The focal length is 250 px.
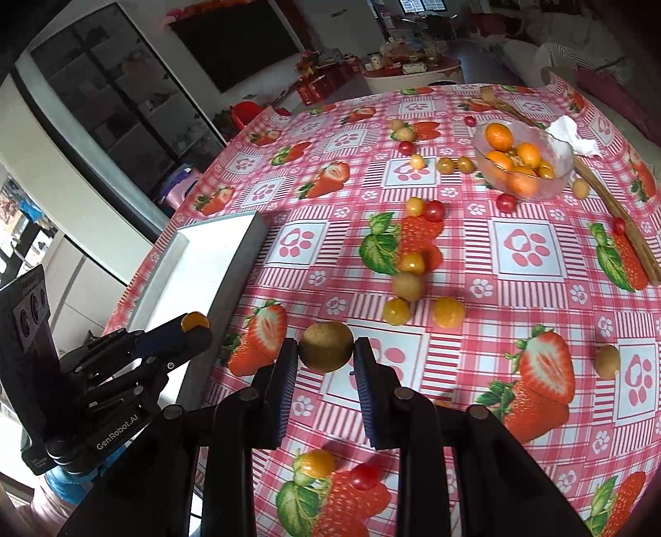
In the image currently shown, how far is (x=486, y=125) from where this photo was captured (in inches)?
8.27

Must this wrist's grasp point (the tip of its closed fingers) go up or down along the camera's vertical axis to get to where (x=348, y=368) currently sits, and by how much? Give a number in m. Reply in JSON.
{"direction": "down", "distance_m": 0.032}

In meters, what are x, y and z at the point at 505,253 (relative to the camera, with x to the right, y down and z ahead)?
(0.163, -0.026, 0.184)

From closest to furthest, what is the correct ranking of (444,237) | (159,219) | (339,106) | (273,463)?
(273,463), (444,237), (339,106), (159,219)

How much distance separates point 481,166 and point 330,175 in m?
0.215

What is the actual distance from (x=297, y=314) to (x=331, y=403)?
0.094 meters

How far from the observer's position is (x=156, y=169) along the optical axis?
1.386 m

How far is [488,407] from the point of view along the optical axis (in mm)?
132

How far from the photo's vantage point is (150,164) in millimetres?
1334

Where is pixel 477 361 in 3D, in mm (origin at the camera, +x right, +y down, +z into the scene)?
(111, 57, 153)

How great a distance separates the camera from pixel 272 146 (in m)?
0.545

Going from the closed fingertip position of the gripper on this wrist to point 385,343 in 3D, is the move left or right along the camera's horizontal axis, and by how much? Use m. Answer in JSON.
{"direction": "right", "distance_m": 0.047}

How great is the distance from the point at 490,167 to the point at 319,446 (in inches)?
11.40

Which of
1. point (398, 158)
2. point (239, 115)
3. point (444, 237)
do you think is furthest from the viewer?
point (239, 115)

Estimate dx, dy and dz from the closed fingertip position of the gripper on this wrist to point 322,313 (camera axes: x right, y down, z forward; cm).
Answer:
(-0.2, -0.8, 10.3)

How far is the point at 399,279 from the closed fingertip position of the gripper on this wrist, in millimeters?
95

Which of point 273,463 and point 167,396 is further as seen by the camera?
point 167,396

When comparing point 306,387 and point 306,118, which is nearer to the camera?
point 306,387

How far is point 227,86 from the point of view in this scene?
1.834 meters

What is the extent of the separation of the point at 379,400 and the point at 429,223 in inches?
8.19

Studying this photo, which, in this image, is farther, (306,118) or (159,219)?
(159,219)

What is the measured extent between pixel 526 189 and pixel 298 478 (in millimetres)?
322

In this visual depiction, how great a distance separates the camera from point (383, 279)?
0.738 feet

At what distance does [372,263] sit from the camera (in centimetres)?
23.9

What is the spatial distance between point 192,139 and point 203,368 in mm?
2047

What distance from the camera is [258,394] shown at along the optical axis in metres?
0.077

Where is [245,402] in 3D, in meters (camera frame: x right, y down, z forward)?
(-0.025, 0.038, 0.072)
